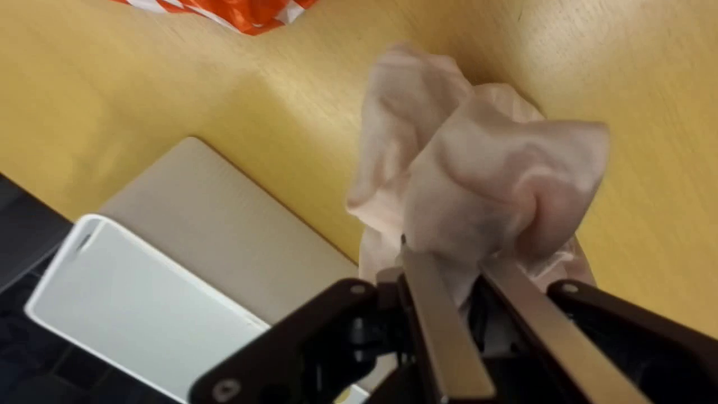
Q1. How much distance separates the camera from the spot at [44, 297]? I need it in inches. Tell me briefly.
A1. The distance from the camera to the spot at [44, 297] is 19.6 inches.

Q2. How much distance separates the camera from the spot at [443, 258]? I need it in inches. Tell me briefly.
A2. The distance from the camera to the spot at [443, 258] is 5.4 inches.

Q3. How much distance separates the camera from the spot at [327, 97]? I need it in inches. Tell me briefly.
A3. The distance from the camera to the spot at [327, 97] is 16.4 inches.

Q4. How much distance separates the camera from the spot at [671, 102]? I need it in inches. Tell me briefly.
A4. The distance from the camera to the spot at [671, 102] is 13.5 inches.

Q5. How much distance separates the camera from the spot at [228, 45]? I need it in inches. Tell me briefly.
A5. The distance from the camera to the spot at [228, 45] is 15.9 inches.

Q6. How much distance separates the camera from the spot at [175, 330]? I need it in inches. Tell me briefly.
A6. The distance from the camera to the spot at [175, 330] is 25.1 inches.

